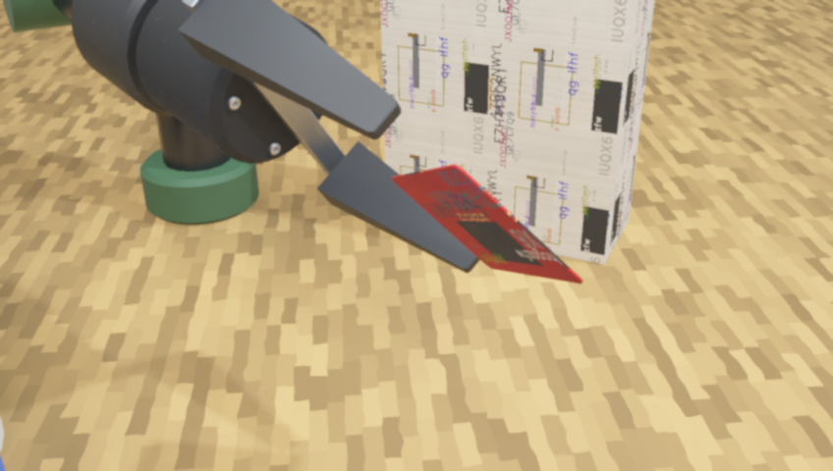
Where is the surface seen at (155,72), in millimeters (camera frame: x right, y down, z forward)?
(-107, -67, 361)

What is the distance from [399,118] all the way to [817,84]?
19.86 inches

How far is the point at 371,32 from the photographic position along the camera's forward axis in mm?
1053

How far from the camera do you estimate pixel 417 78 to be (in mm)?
560

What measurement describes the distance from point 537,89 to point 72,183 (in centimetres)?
37.3

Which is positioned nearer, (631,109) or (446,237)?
(446,237)

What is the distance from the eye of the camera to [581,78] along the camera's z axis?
1.686 ft

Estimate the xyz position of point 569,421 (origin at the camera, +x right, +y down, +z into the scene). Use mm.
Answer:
(74, 91, 429)

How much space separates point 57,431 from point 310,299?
0.16 m

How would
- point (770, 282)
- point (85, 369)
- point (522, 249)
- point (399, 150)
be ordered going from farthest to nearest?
1. point (399, 150)
2. point (770, 282)
3. point (85, 369)
4. point (522, 249)

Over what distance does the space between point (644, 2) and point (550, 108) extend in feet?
0.27

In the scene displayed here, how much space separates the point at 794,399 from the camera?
0.44m

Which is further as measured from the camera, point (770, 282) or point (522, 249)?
point (770, 282)

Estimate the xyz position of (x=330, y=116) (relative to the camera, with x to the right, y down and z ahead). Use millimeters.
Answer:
(-27, -38, 277)

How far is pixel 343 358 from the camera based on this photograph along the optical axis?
1.563 feet

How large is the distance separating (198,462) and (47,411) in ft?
0.30

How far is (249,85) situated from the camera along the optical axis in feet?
1.13

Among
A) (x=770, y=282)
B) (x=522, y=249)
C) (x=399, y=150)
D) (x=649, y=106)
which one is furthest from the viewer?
(x=649, y=106)

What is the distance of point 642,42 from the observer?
1.755ft

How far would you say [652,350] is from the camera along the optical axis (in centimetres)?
48.0

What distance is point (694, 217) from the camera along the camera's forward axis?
62.0 cm

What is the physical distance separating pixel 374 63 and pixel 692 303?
1.719ft

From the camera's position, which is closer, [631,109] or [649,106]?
[631,109]
